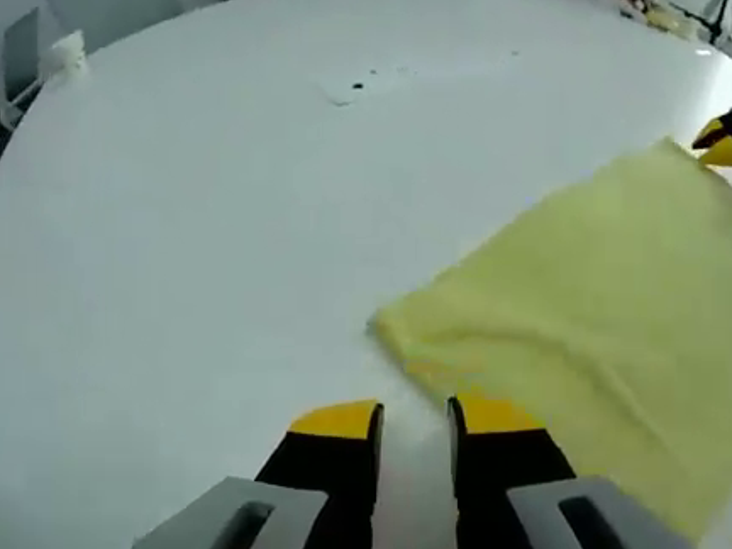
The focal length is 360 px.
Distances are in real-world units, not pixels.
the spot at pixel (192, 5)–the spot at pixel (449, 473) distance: 250.4cm
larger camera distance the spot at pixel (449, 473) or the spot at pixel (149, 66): the spot at pixel (149, 66)
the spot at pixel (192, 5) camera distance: 157.0cm
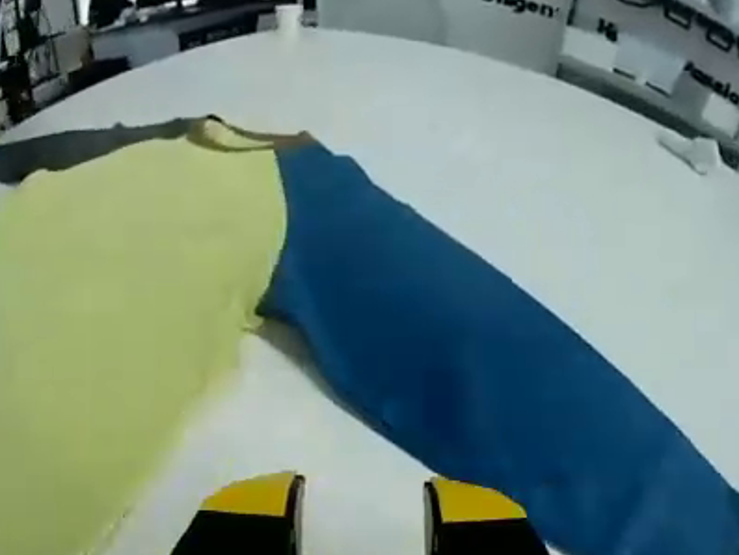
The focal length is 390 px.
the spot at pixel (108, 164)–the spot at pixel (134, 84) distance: 37.3cm
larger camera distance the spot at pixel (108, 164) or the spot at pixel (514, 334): the spot at pixel (108, 164)
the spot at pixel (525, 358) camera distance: 18.5cm
